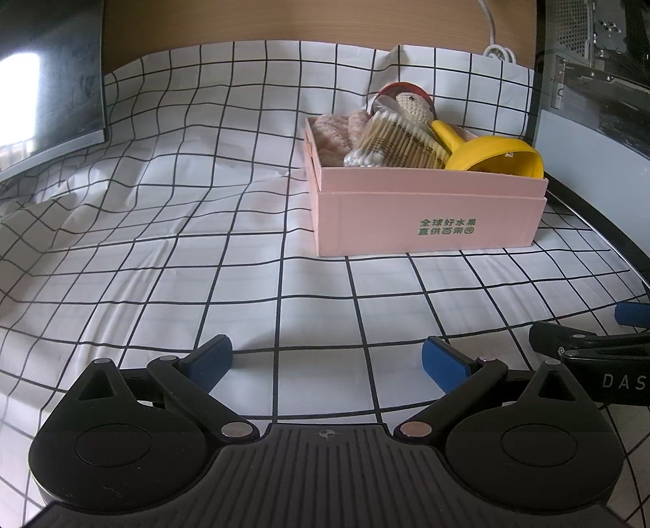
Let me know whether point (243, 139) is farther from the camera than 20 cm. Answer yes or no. Yes
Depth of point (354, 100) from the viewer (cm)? 36.9 cm
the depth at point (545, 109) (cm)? 29.1 cm
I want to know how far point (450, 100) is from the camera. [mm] 342 mm
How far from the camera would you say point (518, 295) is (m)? 0.208 m
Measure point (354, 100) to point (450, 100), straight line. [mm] 133 mm
